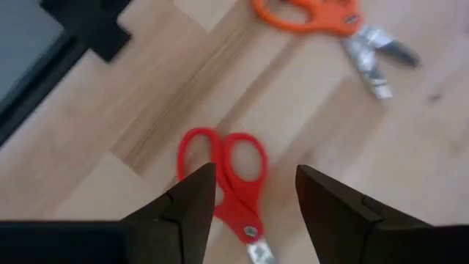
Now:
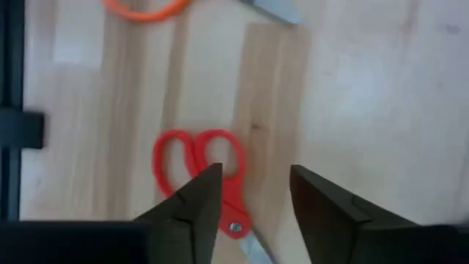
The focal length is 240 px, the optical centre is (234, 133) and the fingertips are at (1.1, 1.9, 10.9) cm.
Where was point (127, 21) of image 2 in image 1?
[255, 13]
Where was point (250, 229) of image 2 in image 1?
[262, 234]
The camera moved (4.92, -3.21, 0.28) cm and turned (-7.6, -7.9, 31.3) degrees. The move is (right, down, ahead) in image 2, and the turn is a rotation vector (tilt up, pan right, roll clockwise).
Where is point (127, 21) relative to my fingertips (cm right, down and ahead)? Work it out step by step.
Match in image 1: (255, 13)
Lens distortion: small
Without the rotation = (255, 13) rotated by (7.6, 7.9, -31.3) degrees = (210, -31)
Disparity in x = 210 - 127 = 83 px
Pixels from centre = 210 - 234 = -24 px
Depth = (focal length * move right - pixels from centre * move ahead) / disparity = (240 * 4.92 - (-24) * 0.28) / 83 = (1180.8 - (-6.72)) / 83 = 1187.52 / 83 = 14.3 cm
Right of the camera = (x - centre x) * depth / focal length = (127 - 234) * 14.3 / 240 = -6.4 cm
Down from the camera = (y - centre y) * depth / focal length = (21 - 133) * 14.3 / 240 = -6.7 cm
From the fingertips = (right, down, depth) - fingertips = (-6.4, -6.7, 14.3) - (1.1, 1.9, 10.9) = (-7.5, -8.6, 3.4) cm
If I closed now, would that point be between the fingertips? no
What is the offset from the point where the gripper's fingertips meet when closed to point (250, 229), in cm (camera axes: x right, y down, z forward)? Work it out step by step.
Match in image 1: (262, 234)
Lens distortion: small
Without the rotation = (262, 234) rotated by (7.6, 7.9, -31.3) degrees = (334, 165)
Disparity in x = 334 - 250 = 84 px
Pixels from centre = 334 - 234 = 100 px
Depth = (focal length * move right - pixels from centre * move ahead) / disparity = (240 * 4.92 - 100 * 0.28) / 84 = (1180.8 - 28) / 84 = 1152.8 / 84 = 13.7 cm
Right of the camera = (x - centre x) * depth / focal length = (250 - 234) * 13.7 / 240 = 0.9 cm
Down from the camera = (y - centre y) * depth / focal length = (229 - 133) * 13.7 / 240 = 5.5 cm
From the fingertips = (right, down, depth) - fingertips = (0.9, 5.5, 13.7) - (1.1, 1.9, 10.9) = (-0.2, 3.6, 2.8) cm
If I closed now, would that point be between the fingertips? no
